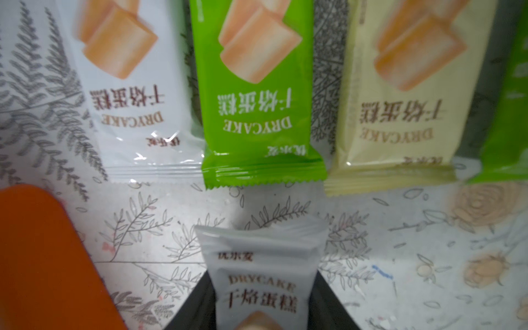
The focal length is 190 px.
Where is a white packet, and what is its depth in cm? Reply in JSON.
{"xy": [129, 47], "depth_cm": 7.0}
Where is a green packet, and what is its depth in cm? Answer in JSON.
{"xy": [253, 37], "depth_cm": 6.6}
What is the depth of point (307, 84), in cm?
6.8
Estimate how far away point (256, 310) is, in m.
0.071
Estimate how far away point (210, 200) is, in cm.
9.9
